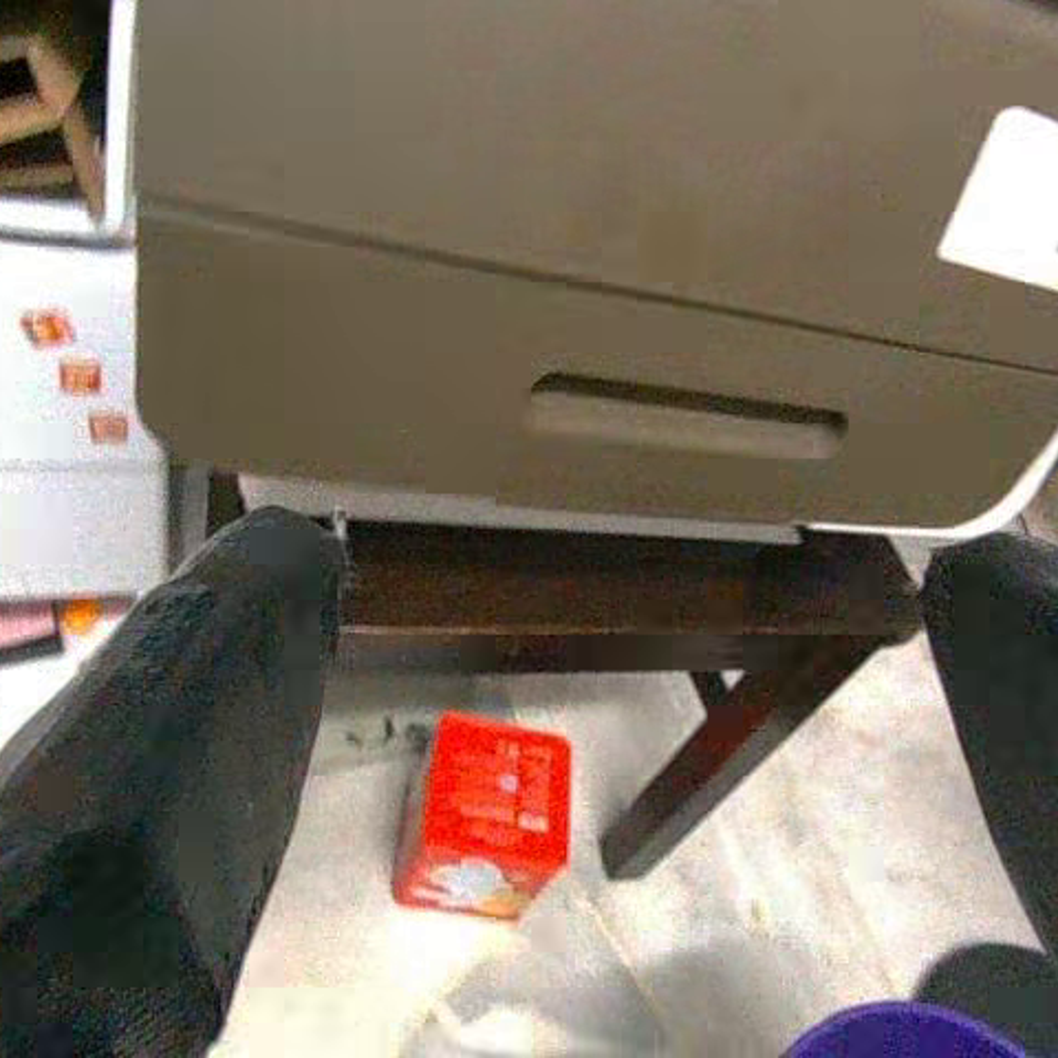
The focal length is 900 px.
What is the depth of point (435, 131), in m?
0.23
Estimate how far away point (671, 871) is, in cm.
82.8
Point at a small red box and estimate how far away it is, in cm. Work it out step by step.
Location: (488, 812)
Edge pixels: (471, 912), (508, 724)
Span in pixels = √((508 − 471)² + (912 − 724)²) = 192 px
Physical span ≈ 15.7 cm
Distance = focal length × physical span ÷ span in pixels = 900 × 15.7 ÷ 192 = 73.6 cm
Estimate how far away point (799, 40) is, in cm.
22.8
